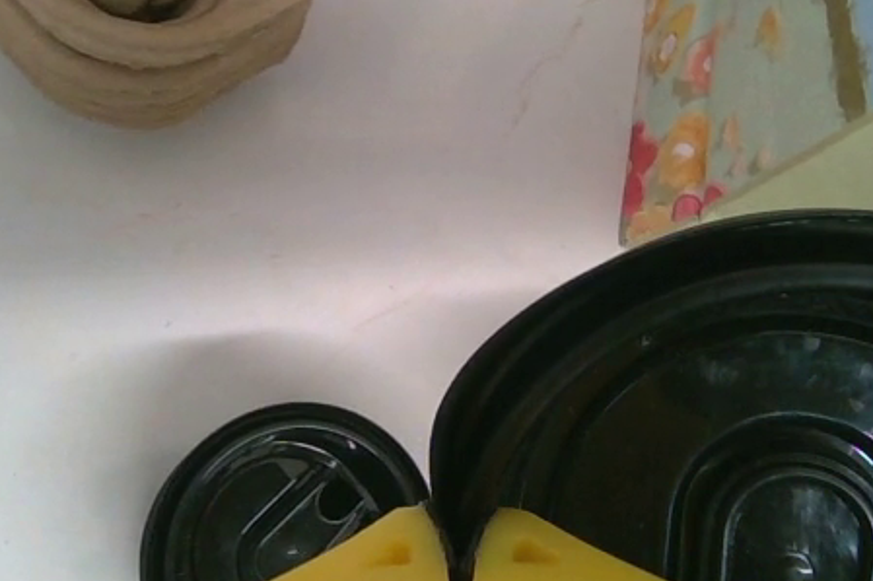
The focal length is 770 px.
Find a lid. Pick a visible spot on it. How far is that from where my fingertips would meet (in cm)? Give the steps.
Where the fingertips would meet: pixel (465, 555), depth ≈ 9.4 cm
Lid: pixel (292, 477), depth ≈ 24.7 cm
Ahead = object depth − fingertip depth = 24.7 − 9.4 = 15.3 cm
Right of the fingertips ≈ -5.3 cm
Down from the fingertips ≈ 3.2 cm
Total distance = √(ahead² + right² + down²) = √(15.3² + (-5.3)² + 3.2²) = 16.5 cm
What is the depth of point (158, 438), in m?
0.277
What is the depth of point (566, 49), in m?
0.391
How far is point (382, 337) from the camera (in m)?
0.317
